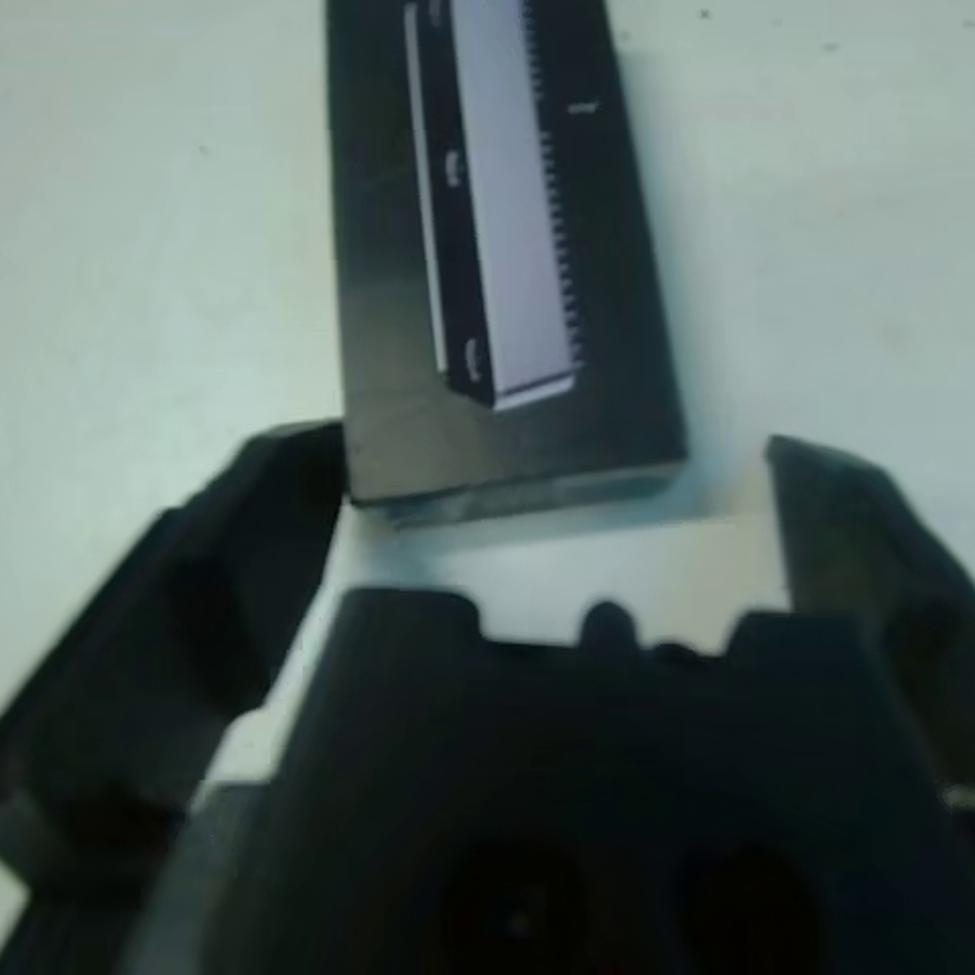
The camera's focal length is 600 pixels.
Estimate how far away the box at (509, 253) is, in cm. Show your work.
Real span ≈ 6.2 cm
Edge pixels: (338, 263), (651, 246)
Span in pixels = sqrt((651 - 338)^2 + (263 - 246)^2) = 313 px
Distance from the camera = focal length * real span / span in pixels = 600 * 6.2 / 313 = 11.9 cm
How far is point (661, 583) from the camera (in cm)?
12.0
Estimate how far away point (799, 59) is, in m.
0.145
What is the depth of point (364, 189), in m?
0.124
